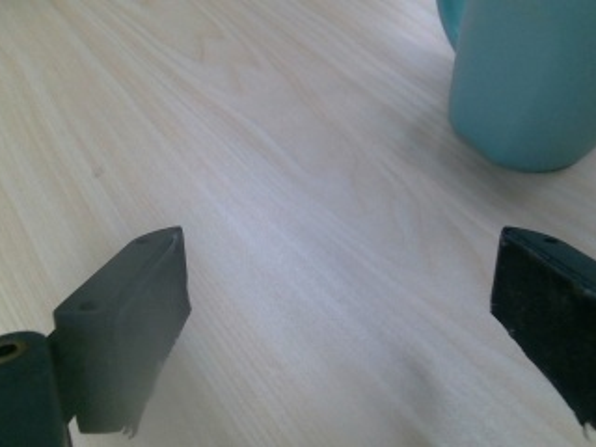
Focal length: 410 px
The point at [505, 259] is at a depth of 9.1 cm.
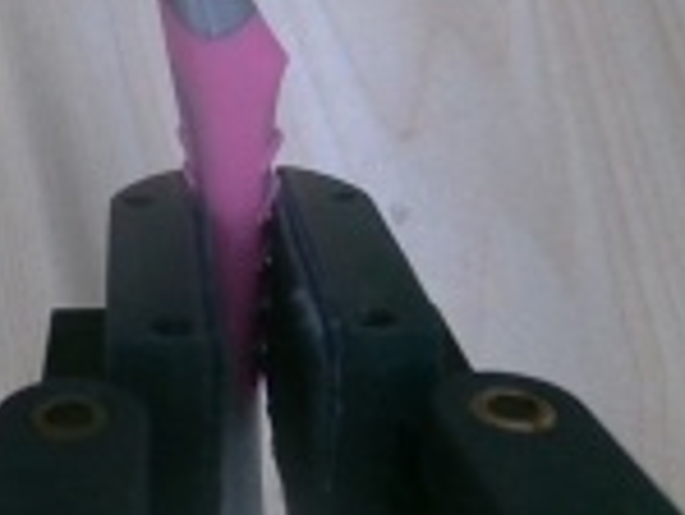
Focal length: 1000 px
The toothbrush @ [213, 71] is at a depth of 10.0 cm.
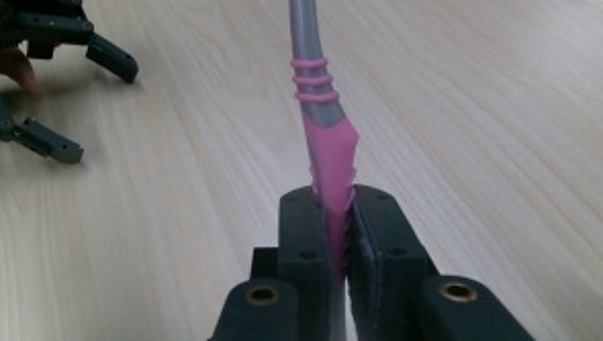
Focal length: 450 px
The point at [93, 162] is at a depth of 31.4 cm.
